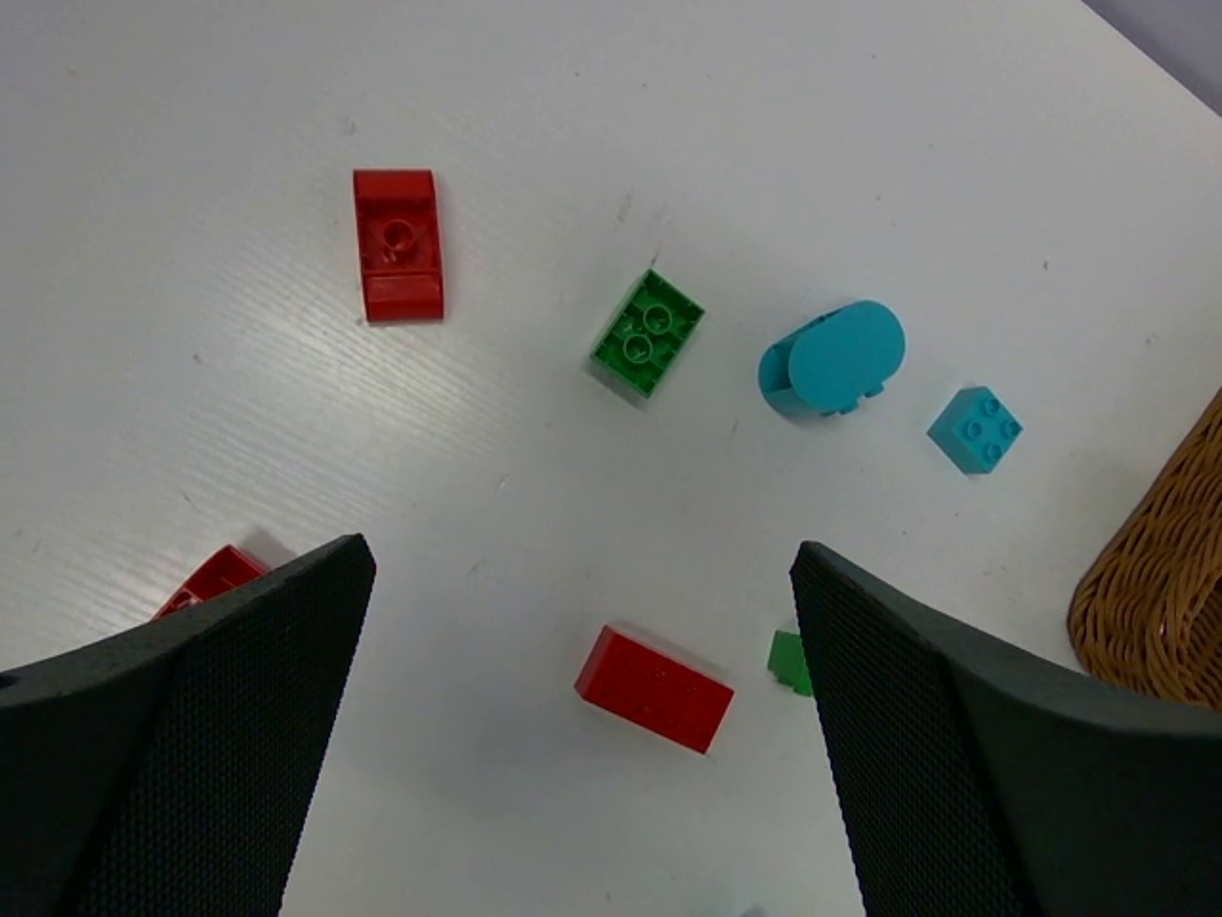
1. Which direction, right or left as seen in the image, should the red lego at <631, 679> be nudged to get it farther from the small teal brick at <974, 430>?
left
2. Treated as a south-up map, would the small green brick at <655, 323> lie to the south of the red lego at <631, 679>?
yes
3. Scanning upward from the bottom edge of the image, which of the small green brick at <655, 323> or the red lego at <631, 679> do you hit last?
the small green brick
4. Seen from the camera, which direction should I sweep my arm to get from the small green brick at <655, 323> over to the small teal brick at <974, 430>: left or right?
right
